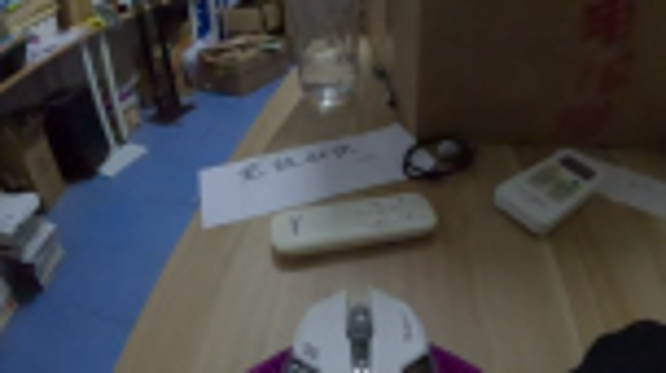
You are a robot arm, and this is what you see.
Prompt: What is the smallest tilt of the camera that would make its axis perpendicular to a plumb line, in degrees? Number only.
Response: 36

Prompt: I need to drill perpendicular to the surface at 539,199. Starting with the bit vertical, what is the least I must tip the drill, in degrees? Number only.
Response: 3

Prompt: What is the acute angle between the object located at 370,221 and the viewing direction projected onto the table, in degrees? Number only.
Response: 85

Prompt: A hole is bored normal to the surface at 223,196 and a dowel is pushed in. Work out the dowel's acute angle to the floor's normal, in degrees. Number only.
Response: 1

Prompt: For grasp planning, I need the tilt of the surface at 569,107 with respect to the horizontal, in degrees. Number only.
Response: 89

